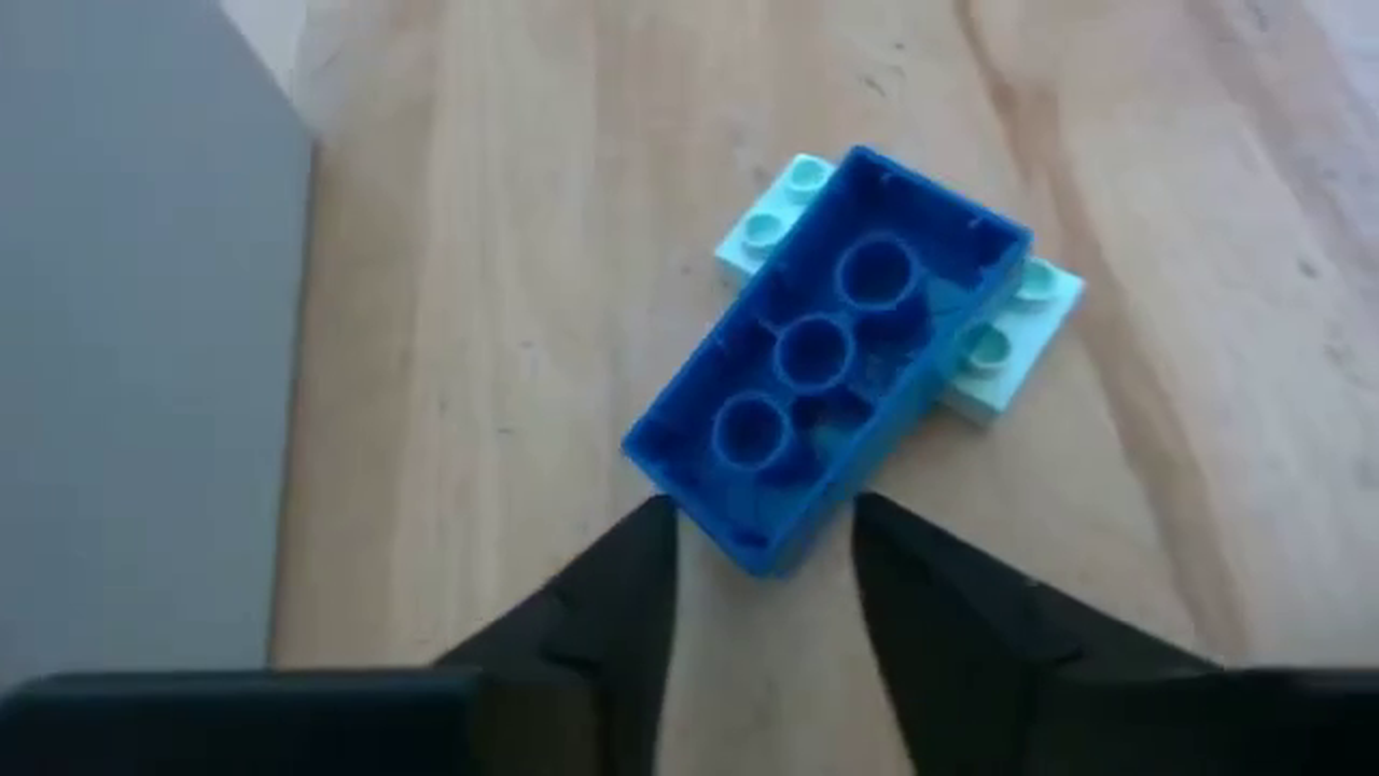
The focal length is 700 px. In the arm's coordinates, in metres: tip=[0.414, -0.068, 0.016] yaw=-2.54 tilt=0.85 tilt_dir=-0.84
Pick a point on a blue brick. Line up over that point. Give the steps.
Blue brick: pixel (830, 389)
Where the gripper would land: (760, 517)
Gap right in the image ≈ 0.012 m
Gap up in the image ≈ 0.016 m
Image right, in the arm's axes = (cos(yaw), sin(yaw)) = (cos(-2.54), sin(-2.54)) = (-0.824, -0.566)
Image up, in the arm's axes = (-sin(yaw), cos(yaw)) = (0.566, -0.824)
Move = gap right × image right + gap up × image up = 0.012 × (-0.824, -0.566) + 0.016 × (0.566, -0.824) = (-0.001, -0.020) m
Goal = tip + move = (0.414, -0.068) + (-0.001, -0.020) = (0.413, -0.088) m
Distance to move = √((-0.001)² + (-0.020)²) = 0.02002 m
Already lined up (within 0.02 m)? 0.02002 ≥ 0.02, so no
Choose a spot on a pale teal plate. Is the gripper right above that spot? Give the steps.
Pale teal plate: pixel (1013, 343)
Where the gripper would land: (760, 517)
Gap right in the image ≈ 0.045 m
Gap up in the image ≈ 0.029 m
Image right, in the arm's axes = (cos(yaw), sin(yaw)) = (cos(-2.54), sin(-2.54)) = (-0.824, -0.566)
Image up, in the arm's axes = (-sin(yaw), cos(yaw)) = (0.566, -0.824)
Move = gap right × image right + gap up × image up = 0.045 × (-0.824, -0.566) + 0.029 × (0.566, -0.824) = (-0.021, -0.049) m
Goal = tip + move = (0.414, -0.068) + (-0.021, -0.049) = (0.393, -0.117) m
Distance to move = √((-0.021)² + (-0.049)²) = 0.053 m
Lined up (within 0.02 m)? 0.053 ≥ 0.02, so no
